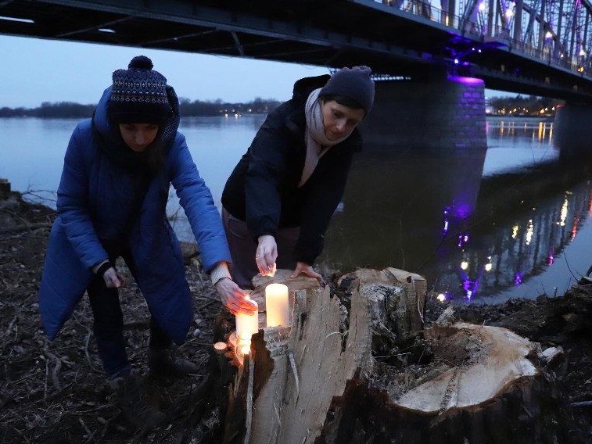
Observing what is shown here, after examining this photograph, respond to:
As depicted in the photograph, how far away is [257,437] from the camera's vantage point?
1.88m

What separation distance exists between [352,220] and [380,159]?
1325 cm

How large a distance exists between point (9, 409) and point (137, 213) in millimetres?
1599

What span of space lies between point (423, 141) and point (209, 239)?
27472mm

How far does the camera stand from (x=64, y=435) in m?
2.65

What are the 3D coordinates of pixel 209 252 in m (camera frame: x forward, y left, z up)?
(2.24, 0.44, -0.16)

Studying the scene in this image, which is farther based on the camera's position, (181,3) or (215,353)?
(181,3)

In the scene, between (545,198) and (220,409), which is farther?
(545,198)

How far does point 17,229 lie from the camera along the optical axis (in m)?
5.95

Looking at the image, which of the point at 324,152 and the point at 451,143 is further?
the point at 451,143

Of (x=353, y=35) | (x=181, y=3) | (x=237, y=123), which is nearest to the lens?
(x=181, y=3)

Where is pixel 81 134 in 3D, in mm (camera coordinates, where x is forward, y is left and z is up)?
(2275, 1090, 448)

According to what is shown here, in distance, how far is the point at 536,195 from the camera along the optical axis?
14845mm

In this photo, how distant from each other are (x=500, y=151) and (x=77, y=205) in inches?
1186

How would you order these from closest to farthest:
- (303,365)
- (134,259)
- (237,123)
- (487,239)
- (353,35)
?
1. (303,365)
2. (134,259)
3. (487,239)
4. (353,35)
5. (237,123)

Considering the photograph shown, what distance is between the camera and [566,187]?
16032 millimetres

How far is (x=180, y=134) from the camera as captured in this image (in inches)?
97.1

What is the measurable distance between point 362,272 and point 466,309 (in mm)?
2446

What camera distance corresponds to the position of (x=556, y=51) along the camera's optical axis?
42138 mm

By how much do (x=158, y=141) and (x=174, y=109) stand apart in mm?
198

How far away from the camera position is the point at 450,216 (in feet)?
39.3

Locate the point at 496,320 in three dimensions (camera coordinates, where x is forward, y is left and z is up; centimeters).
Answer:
(401, -184, -90)

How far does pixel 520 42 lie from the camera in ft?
90.5
